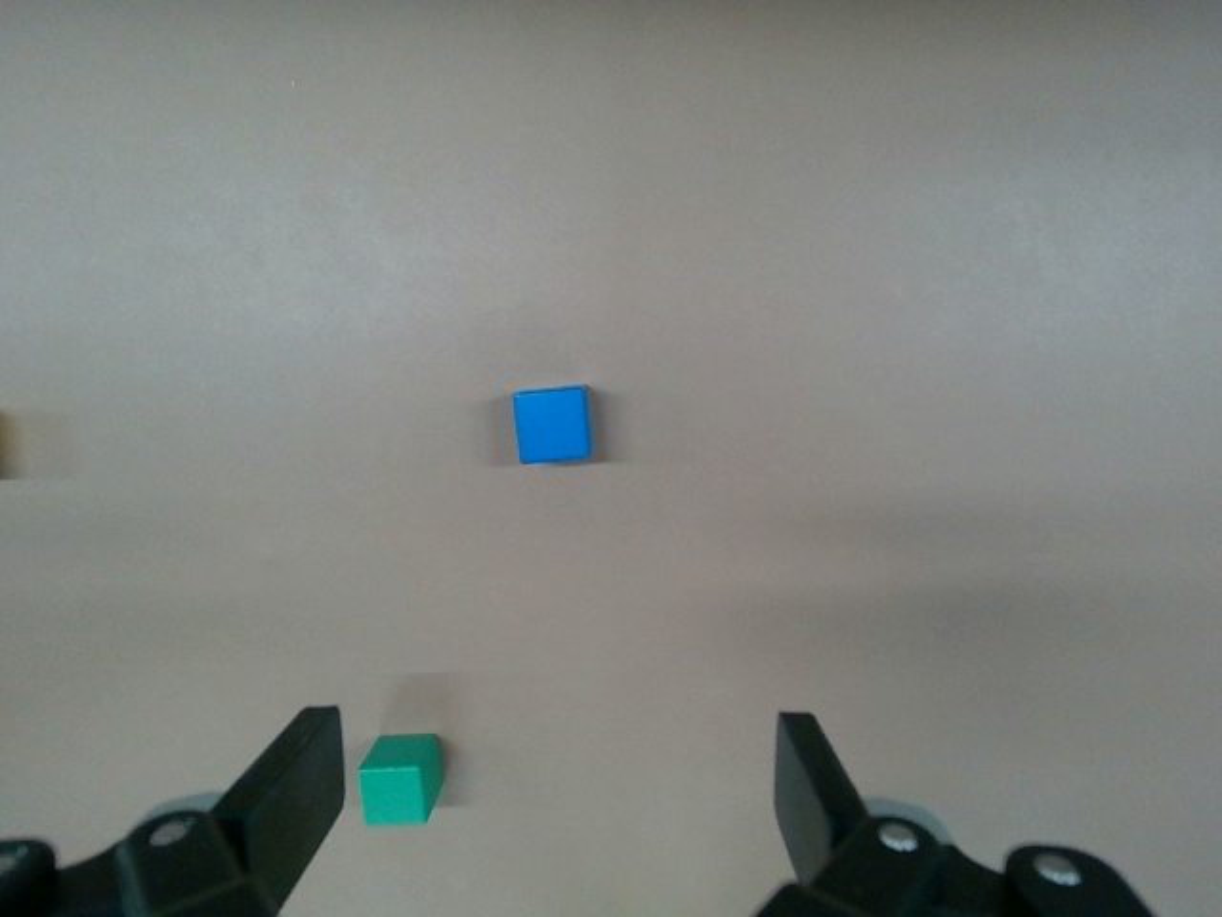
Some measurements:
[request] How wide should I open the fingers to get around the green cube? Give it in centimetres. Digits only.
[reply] 6.4
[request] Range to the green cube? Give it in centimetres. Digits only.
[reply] 56.3
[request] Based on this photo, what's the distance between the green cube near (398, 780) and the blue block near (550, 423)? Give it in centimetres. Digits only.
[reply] 30.1
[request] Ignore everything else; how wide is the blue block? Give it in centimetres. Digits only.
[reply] 5.5
